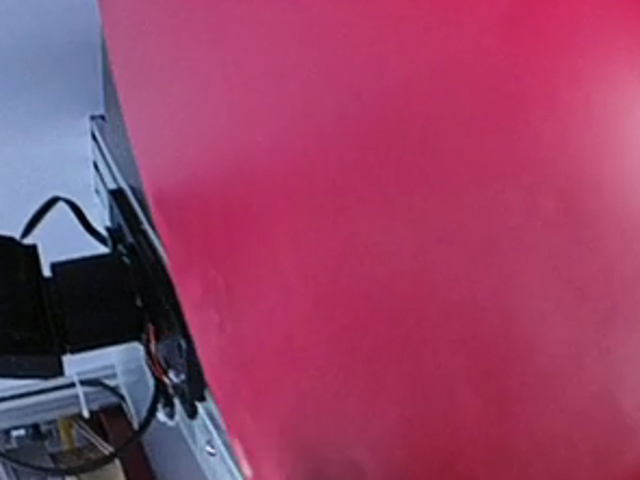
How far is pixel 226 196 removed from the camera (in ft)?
0.33

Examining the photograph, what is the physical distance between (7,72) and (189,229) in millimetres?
538

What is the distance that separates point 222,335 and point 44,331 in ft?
1.17

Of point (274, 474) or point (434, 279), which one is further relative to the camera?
point (274, 474)

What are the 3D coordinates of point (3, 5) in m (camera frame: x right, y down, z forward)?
(-0.260, -0.181, 0.537)

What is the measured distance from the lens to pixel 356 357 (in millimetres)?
75

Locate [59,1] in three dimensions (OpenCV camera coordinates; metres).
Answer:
(-0.215, -0.187, 0.551)

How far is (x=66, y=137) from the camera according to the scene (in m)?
0.64

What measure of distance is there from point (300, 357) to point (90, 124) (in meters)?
0.60

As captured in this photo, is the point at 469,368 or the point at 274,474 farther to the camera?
the point at 274,474

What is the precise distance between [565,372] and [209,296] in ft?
0.25

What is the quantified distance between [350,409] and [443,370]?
2.0cm

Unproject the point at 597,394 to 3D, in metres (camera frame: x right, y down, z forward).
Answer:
(0.018, 0.011, 0.047)

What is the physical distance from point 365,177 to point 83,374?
0.75 meters

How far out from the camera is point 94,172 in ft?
2.19

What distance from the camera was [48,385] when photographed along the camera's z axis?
29.60 inches

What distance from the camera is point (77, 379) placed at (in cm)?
75.8

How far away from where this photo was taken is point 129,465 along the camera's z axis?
71.9 cm

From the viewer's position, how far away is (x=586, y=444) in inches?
1.91

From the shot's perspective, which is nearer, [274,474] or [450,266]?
[450,266]

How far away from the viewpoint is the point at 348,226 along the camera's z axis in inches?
2.77
